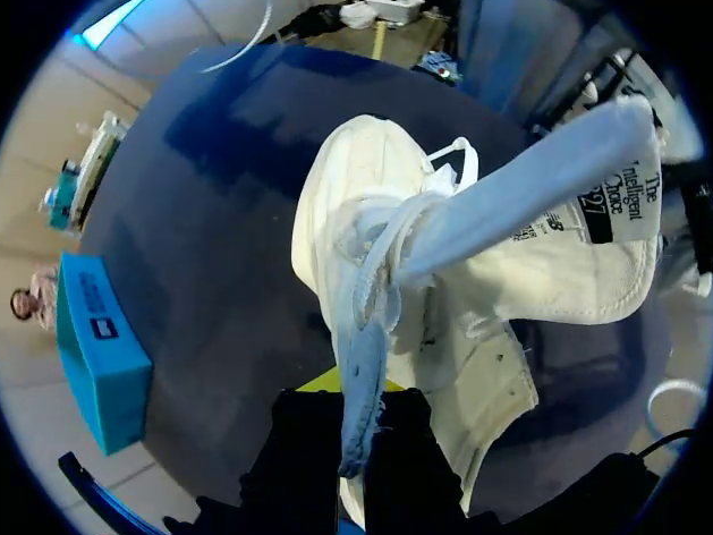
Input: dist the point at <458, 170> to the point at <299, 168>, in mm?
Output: 193 mm.
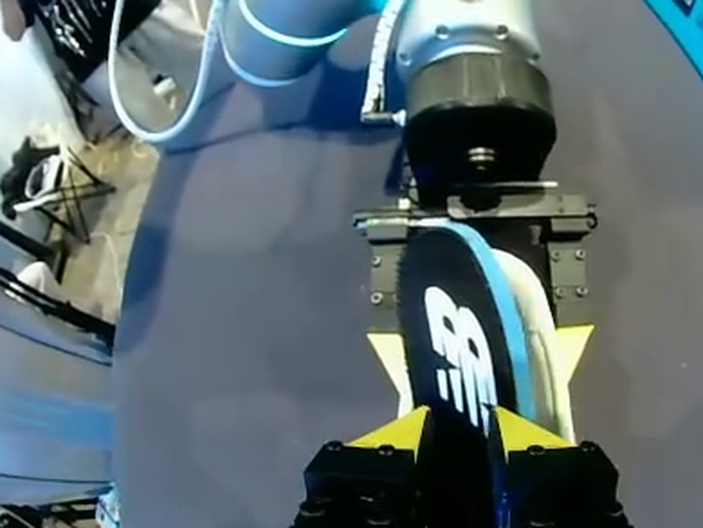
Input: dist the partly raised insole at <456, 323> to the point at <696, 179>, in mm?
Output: 279 mm.
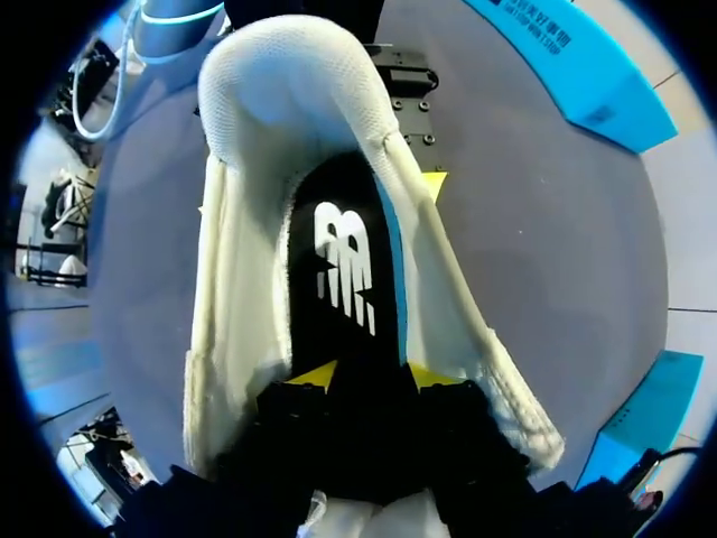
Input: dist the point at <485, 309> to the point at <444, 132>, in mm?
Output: 136 mm.
